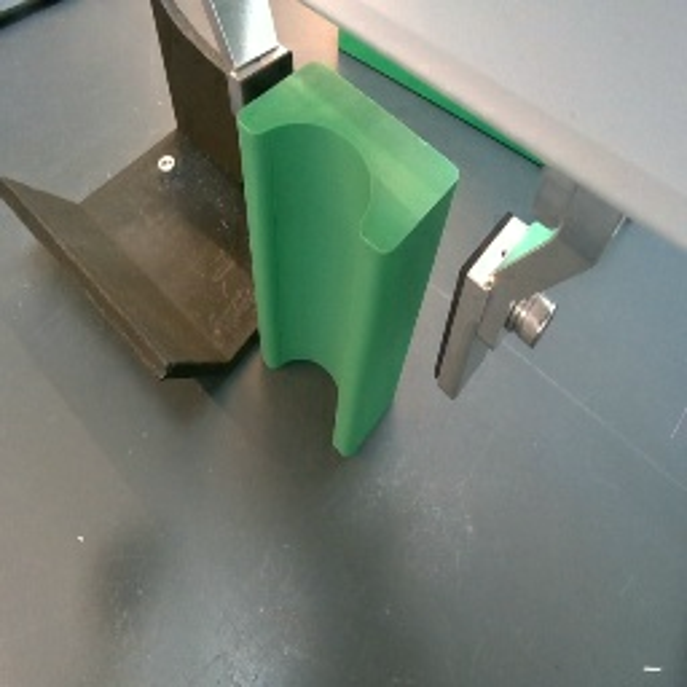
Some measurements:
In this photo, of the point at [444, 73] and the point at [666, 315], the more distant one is the point at [666, 315].
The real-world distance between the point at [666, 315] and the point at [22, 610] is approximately 32 centimeters.
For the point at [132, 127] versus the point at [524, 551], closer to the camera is the point at [524, 551].
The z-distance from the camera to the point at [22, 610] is 15 centimeters.
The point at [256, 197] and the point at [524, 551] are 15 centimeters apart.
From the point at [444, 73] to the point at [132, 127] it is 25 centimeters.
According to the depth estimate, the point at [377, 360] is 14 centimeters from the camera.
